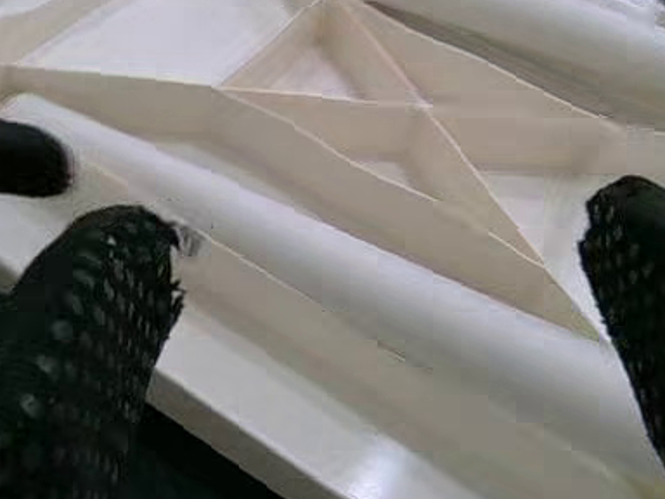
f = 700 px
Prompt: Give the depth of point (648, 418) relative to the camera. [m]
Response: 0.08

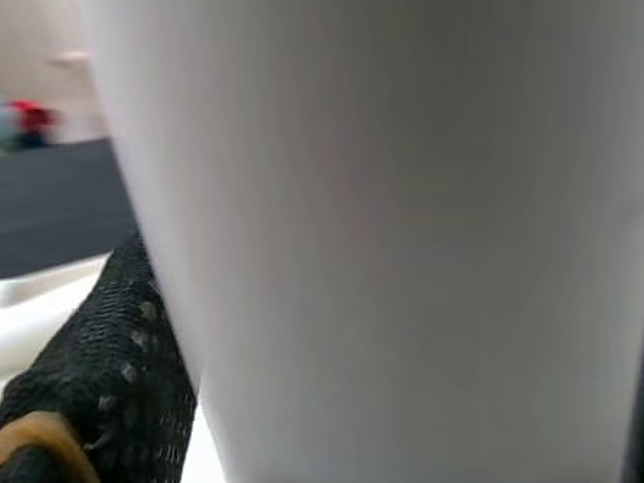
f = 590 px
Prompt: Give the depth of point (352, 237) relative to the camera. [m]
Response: 0.05

